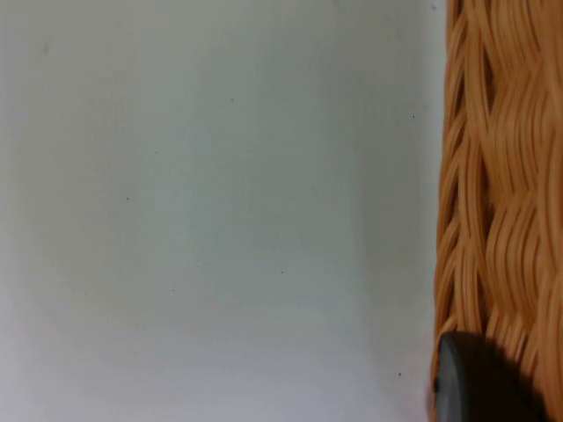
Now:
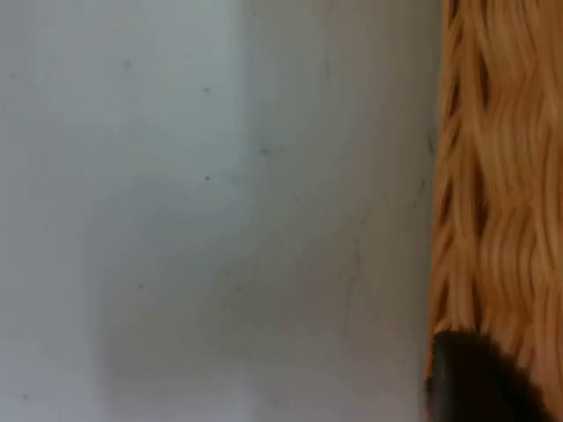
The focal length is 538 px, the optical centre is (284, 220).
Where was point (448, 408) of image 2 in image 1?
on the gripper
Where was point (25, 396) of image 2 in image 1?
out of view
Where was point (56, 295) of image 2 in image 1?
out of view
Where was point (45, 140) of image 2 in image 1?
out of view
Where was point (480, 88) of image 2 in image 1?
moved
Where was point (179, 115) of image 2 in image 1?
out of view
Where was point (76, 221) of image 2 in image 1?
out of view
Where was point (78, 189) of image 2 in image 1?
out of view
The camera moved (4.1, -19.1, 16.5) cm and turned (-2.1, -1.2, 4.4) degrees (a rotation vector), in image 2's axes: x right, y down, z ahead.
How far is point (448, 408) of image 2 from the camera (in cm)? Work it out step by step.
Match in image 1: it moves with the camera, so can't triangulate
Depth by eye ≈ 10.7 cm
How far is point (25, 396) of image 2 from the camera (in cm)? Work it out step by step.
Match in image 1: out of view, so can't triangulate
Depth by eye ≈ 11.6 cm
